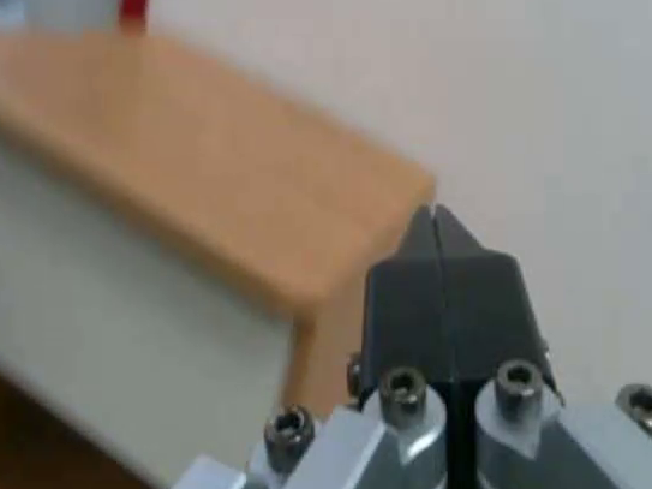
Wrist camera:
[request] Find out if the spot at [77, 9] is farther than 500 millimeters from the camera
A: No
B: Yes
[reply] B: Yes
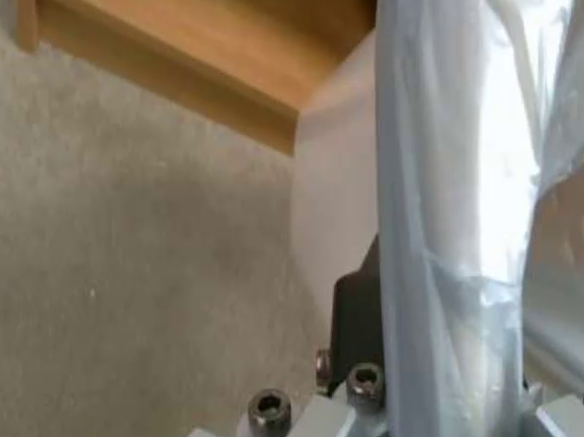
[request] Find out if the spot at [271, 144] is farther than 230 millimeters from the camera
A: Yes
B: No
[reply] A: Yes
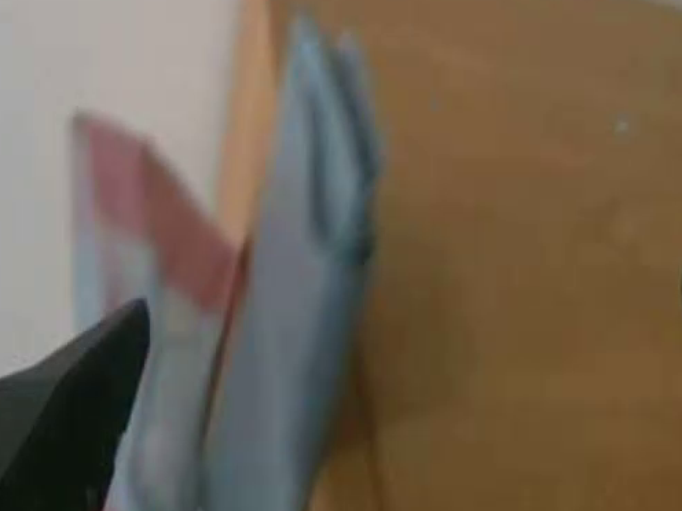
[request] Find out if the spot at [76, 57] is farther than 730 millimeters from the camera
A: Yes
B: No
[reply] B: No
